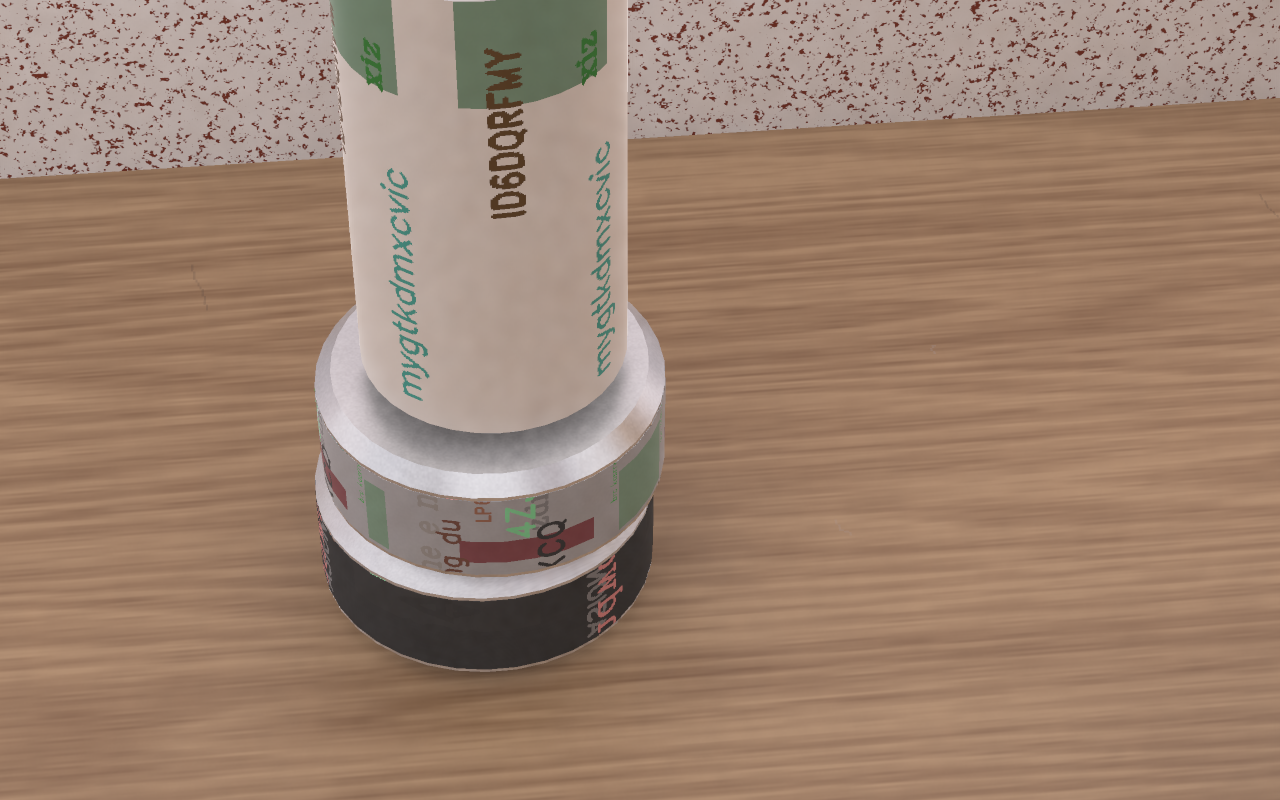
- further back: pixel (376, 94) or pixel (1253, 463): pixel (1253, 463)
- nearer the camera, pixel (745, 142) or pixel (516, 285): pixel (516, 285)
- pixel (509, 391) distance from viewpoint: 0.64 m
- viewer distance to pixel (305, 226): 0.82 m
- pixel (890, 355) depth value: 0.78 m
